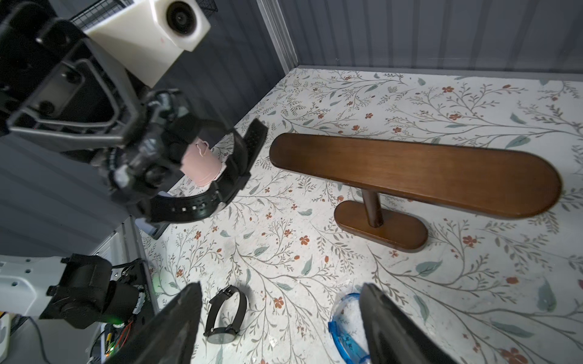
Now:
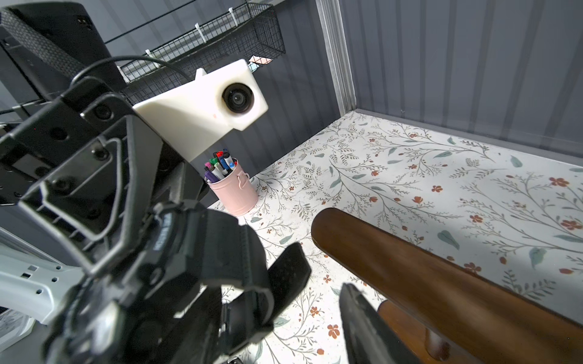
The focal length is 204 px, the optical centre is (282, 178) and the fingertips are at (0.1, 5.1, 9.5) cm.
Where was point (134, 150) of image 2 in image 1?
[107, 64]
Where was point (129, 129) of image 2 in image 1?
[93, 49]
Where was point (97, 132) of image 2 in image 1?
[58, 58]
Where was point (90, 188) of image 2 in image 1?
[74, 106]
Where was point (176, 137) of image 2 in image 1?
[132, 64]
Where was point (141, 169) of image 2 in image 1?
[120, 76]
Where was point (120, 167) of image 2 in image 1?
[100, 79]
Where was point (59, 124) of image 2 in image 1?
[16, 52]
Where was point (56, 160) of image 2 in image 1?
[25, 90]
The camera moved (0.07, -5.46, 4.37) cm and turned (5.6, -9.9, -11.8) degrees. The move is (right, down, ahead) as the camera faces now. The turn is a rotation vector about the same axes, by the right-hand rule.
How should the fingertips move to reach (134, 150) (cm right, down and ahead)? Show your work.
In image 1: (107, 64)
Lens distortion: small, but non-square pixels can throw off triangulation
Estimated depth ≈ 9.1 cm
Right of the camera = (x - centre x) · depth / focal length = (134 - 282) · 9.1 / 204 = -6.6 cm
Down from the camera = (y - centre y) · depth / focal length = (150 - 178) · 9.1 / 204 = -1.2 cm
From the fingertips = (right, down, depth) - fingertips = (-6.6, -1.2, 9.1) - (0.1, 5.1, 9.5) = (-6.7, -6.3, -0.4) cm
If I closed now, would that point be between the fingertips? no
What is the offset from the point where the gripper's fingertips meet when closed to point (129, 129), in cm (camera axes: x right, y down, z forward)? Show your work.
In image 1: (93, 49)
Lens distortion: small, but non-square pixels can throw off triangulation
Estimated depth ≈ 9.7 cm
Right of the camera ≈ -7.2 cm
Down from the camera ≈ -2.1 cm
From the fingertips = (right, down, depth) - fingertips = (-7.2, -2.1, 9.7) - (0.1, 5.1, 9.5) = (-7.3, -7.2, 0.2) cm
If I closed now, would that point be between the fingertips? no
